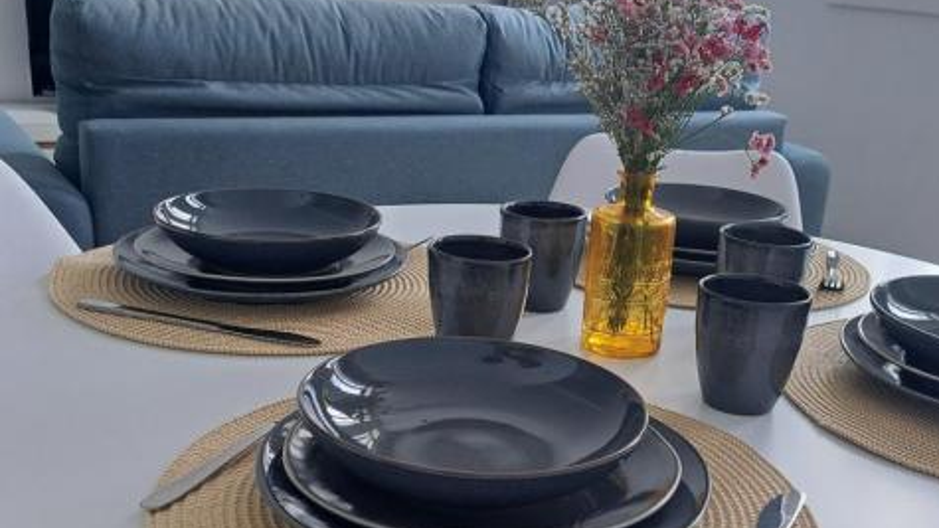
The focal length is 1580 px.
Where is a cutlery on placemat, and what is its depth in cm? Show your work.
Location: (196, 321)
Edges: (80, 301), (319, 343)
Size in pixels = sqrt((319 - 80)^2 + (343 - 301)^2) = 243 px
Real size: about 19.9 cm
Depth = focal length * real size / size in pixels = 1580 * 19.9 / 243 = 129.4 cm
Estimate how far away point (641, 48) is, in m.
1.171
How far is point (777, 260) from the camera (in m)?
1.385
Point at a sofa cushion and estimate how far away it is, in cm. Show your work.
Location: (257, 58)
Edges: (52, 58), (483, 54)
Size in pixels = sqrt((483 - 52)^2 + (58 - 54)^2) = 431 px
Real size: about 73.2 cm
Depth = focal length * real size / size in pixels = 1580 * 73.2 / 431 = 268.3 cm
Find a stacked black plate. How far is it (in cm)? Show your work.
Location: (479, 461)
Edges: (265, 441), (708, 485)
Size in pixels = sqrt((708 - 265)^2 + (485 - 441)^2) = 445 px
Real size: about 27.6 cm
Depth = focal length * real size / size in pixels = 1580 * 27.6 / 445 = 98.0 cm
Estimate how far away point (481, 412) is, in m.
1.056
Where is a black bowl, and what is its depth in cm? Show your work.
Location: (471, 418)
Edges: (301, 410), (645, 426)
Size in pixels = sqrt((645 - 301)^2 + (426 - 410)^2) = 344 px
Real size: about 22.6 cm
Depth = focal length * real size / size in pixels = 1580 * 22.6 / 344 = 103.8 cm
